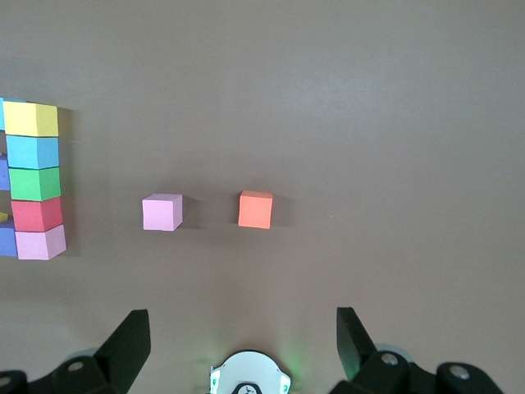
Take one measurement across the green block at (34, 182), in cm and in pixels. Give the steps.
Physical span ≈ 6.0 cm
Edges: (34, 170), (35, 201)
Span in the image = √((35 − 34)² + (201 − 170)²) = 31 px
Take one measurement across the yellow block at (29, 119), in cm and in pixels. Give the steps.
Physical span ≈ 5.9 cm
Edges: (29, 135), (31, 103)
Span in the image = √((31 − 29)² + (135 − 103)²) = 32 px
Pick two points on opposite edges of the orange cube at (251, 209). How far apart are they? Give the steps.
Physical span ≈ 5.9 cm
Edges: (240, 208), (271, 211)
Span in the image = √((271 − 240)² + (211 − 208)²) = 31 px
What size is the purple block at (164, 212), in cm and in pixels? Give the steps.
Physical span ≈ 7.4 cm
Edges: (143, 212), (181, 212)
Span in the image = 181 − 143 = 38 px
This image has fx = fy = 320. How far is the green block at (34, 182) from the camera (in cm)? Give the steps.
Distance = focal length × physical span / span in the image = 320 × 6.0 / 31 = 61.9 cm
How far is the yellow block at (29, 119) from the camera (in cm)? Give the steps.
Distance = focal length × physical span / span in the image = 320 × 5.9 / 32 = 59.0 cm
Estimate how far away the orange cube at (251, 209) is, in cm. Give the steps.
Distance = focal length × physical span / span in the image = 320 × 5.9 / 31 = 60.9 cm
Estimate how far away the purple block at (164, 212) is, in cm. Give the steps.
Distance = focal length × physical span / span in the image = 320 × 7.4 / 38 = 62.3 cm
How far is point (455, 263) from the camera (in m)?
0.68
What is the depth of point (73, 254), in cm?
70.7
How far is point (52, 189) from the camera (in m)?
0.65
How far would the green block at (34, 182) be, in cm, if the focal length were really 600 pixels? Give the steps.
Distance = focal length × physical span / span in the image = 600 × 6.0 / 31 = 116.1 cm
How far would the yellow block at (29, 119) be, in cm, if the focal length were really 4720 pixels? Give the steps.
Distance = focal length × physical span / span in the image = 4720 × 5.9 / 32 = 870.2 cm
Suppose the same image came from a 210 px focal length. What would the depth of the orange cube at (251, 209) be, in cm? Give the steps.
Distance = focal length × physical span / span in the image = 210 × 5.9 / 31 = 40.0 cm
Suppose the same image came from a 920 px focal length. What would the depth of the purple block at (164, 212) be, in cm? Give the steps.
Distance = focal length × physical span / span in the image = 920 × 7.4 / 38 = 179.2 cm
